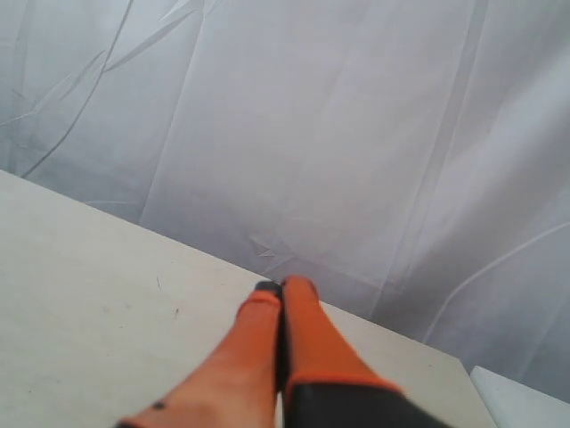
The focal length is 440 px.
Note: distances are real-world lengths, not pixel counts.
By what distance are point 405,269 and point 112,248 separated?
20.14 inches

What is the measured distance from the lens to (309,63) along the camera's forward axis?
29.08 inches

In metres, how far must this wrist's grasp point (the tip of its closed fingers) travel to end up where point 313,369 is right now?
0.045

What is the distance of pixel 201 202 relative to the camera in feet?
2.691

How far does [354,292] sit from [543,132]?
42.6 centimetres

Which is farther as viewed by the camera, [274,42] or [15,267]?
[274,42]

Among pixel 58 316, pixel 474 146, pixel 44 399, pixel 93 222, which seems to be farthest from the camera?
pixel 474 146

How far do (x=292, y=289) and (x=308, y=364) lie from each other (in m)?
0.035

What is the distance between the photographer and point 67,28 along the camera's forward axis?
759 mm

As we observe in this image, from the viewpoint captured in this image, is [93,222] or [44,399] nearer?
[44,399]

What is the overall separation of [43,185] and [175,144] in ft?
0.898

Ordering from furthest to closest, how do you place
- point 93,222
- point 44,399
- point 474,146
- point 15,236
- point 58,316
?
point 474,146 → point 93,222 → point 15,236 → point 58,316 → point 44,399

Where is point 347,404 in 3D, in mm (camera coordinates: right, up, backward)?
(9, -31, -65)

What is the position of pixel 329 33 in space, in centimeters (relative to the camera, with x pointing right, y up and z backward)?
(7.4, 26.5, -72.3)

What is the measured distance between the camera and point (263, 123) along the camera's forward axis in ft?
2.531

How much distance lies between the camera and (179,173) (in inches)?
31.87

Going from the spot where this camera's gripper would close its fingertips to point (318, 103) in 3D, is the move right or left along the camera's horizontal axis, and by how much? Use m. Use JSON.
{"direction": "right", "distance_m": 0.060}

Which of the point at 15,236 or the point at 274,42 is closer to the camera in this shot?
the point at 15,236

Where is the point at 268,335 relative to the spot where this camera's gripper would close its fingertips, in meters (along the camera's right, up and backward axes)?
(-0.002, 0.004, 0.033)

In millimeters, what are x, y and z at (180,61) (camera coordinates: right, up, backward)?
(-178, 230, -757)

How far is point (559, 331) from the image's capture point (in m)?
0.822

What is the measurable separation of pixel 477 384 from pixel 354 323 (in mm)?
211

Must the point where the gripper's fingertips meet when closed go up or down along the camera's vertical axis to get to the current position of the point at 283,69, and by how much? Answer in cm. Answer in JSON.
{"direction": "up", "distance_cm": 24.5}

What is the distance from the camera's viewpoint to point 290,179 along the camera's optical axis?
79.3cm

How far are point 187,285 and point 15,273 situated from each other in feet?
0.661

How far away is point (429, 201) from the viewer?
0.782 m

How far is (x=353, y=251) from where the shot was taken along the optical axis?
2.684ft
